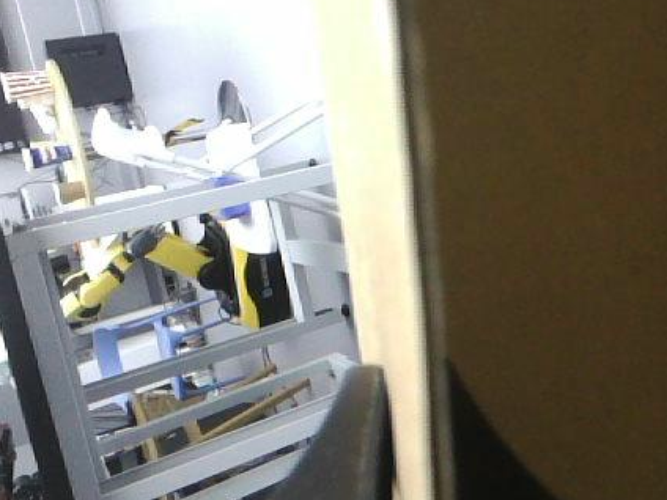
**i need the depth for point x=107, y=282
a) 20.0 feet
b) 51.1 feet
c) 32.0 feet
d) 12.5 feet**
d

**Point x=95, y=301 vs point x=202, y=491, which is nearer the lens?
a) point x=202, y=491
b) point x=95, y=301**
a

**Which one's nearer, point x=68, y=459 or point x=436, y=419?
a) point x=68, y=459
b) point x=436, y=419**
b

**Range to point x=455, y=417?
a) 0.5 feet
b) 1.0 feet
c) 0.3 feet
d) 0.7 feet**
c

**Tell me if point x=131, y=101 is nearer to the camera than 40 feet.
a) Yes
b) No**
a

